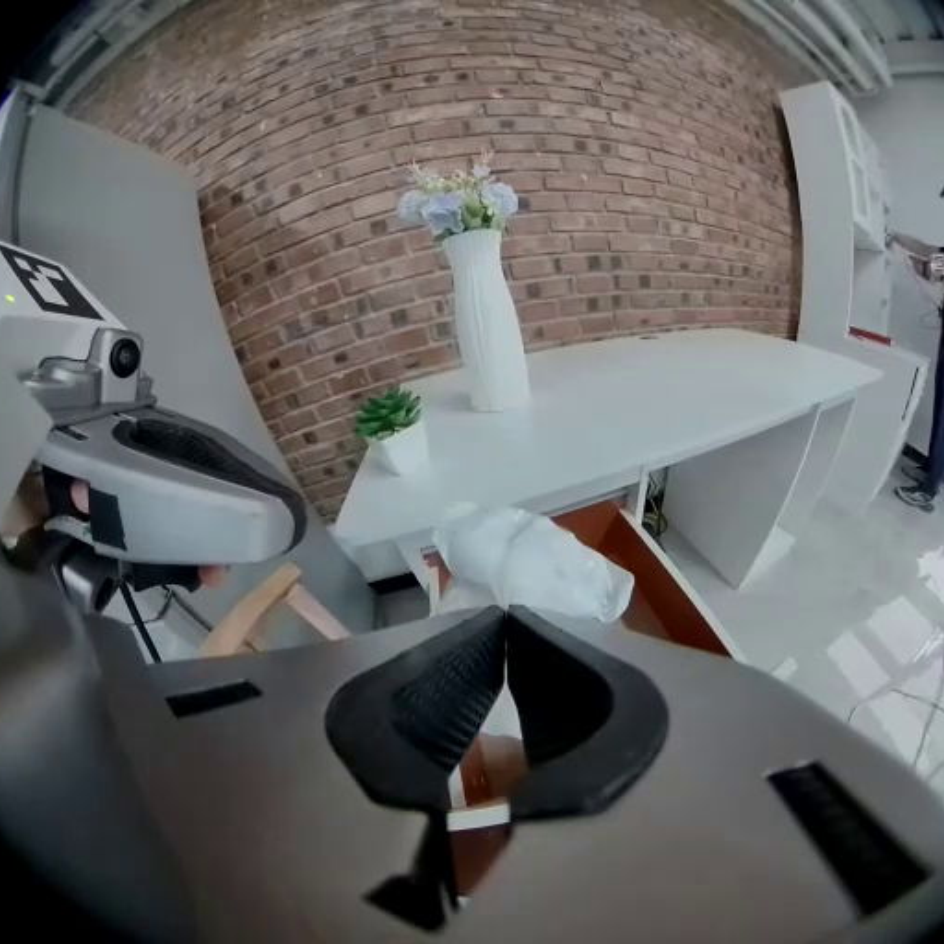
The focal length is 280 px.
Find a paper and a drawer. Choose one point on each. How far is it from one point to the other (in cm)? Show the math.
Paper: at (531, 561), depth ≈ 12.2 cm
Drawer: at (662, 576), depth ≈ 31.3 cm
Difference across the image ≈ 20.8 cm
Depth difference = 31.3 − 12.2 = 19.1 cm
Distance = √(difference across the image² + depth difference²) = √(20.8² + 19.1²) = 28.2 cm
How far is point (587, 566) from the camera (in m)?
0.123
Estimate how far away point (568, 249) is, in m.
0.650
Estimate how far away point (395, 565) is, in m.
1.009
